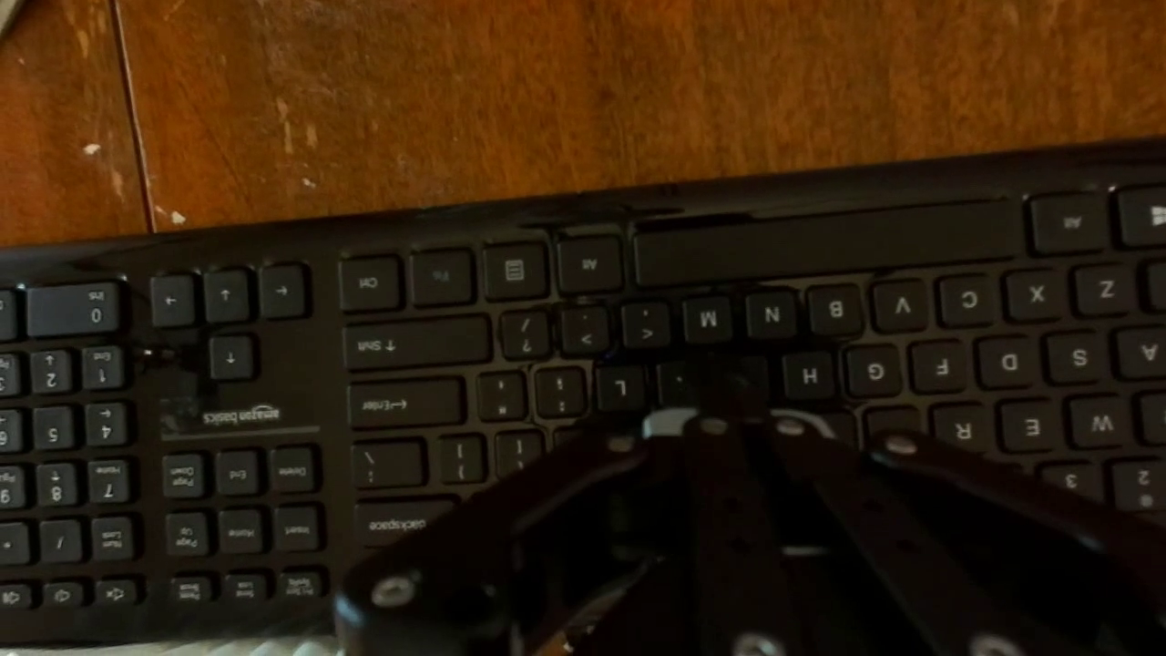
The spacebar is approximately 0.7in in width.
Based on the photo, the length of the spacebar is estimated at 4.3in.
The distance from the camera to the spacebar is 7.9in.
